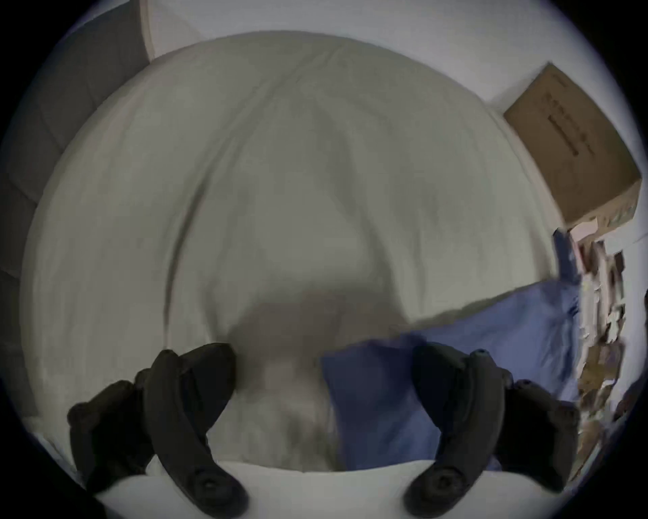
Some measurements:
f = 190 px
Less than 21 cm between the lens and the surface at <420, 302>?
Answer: Yes.
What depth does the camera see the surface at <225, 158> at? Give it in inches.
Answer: 3.9 in.
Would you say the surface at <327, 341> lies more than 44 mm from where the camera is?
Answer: Yes.
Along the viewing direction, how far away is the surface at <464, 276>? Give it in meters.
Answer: 0.103 m.
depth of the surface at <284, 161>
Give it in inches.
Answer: 4.1 in.
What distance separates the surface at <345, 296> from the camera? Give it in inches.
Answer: 3.4 in.
